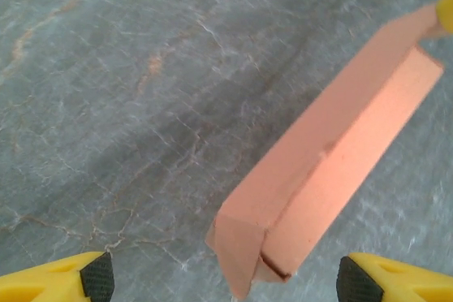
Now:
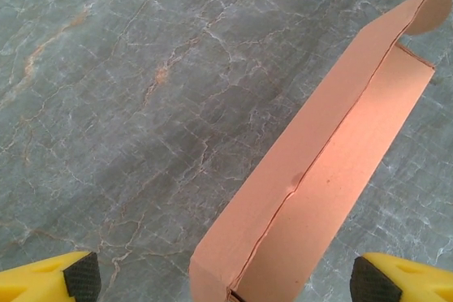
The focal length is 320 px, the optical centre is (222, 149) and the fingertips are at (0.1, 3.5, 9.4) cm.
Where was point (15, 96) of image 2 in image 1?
[2, 80]
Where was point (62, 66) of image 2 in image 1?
[53, 52]
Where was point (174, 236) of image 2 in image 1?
[166, 224]
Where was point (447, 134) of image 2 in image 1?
[422, 133]
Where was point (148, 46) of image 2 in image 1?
[142, 36]
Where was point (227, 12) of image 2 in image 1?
[221, 6]
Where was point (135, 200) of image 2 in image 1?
[127, 189]
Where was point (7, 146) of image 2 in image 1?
out of view
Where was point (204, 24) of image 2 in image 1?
[197, 17]
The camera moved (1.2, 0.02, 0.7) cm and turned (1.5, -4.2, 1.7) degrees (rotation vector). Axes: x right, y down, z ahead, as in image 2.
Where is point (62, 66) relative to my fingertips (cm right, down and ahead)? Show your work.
Same point in image 1: (53, 52)
Lens distortion: small
Without the rotation = (53, 52) rotated by (-1.5, 4.2, -1.7) degrees = (80, 69)
Parallax in x = 80 - 62 = 18 px
Pixels from centre = 80 - 222 = -142 px
Depth = (focal length * move right - pixels from centre * move ahead) / parallax = (320 * 1.2 - (-142) * 0.7) / 18 = (384 - (-99.4)) / 18 = 483.4 / 18 = 26.9 cm
Right of the camera = (x - centre x) * depth / focal length = (62 - 222) * 26.9 / 320 = -13.4 cm
Down from the camera = (y - centre y) * depth / focal length = (66 - 149) * 26.9 / 320 = -7.0 cm
Offset = (right, down, depth) - fingertips = (-13.4, -7.0, 26.9) - (0.1, 3.5, 9.4) = (-13.5, -10.5, 17.5) cm
Between the fingers? no
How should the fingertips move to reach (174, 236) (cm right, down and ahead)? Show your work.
Same point in image 1: (166, 224)
Lens distortion: small
Without the rotation = (166, 224) rotated by (-1.5, 4.2, -1.7) degrees = (192, 233)
Parallax in x = 192 - 174 = 18 px
Pixels from centre = 192 - 222 = -30 px
Depth = (focal length * move right - pixels from centre * move ahead) / parallax = (320 * 1.2 - (-30) * 0.7) / 18 = (384 - (-21)) / 18 = 405 / 18 = 22.5 cm
Right of the camera = (x - centre x) * depth / focal length = (174 - 222) * 22.5 / 320 = -3.4 cm
Down from the camera = (y - centre y) * depth / focal length = (236 - 149) * 22.5 / 320 = 6.1 cm
Offset = (right, down, depth) - fingertips = (-3.4, 6.1, 22.5) - (0.1, 3.5, 9.4) = (-3.5, 2.6, 13.1) cm
Between the fingers? no
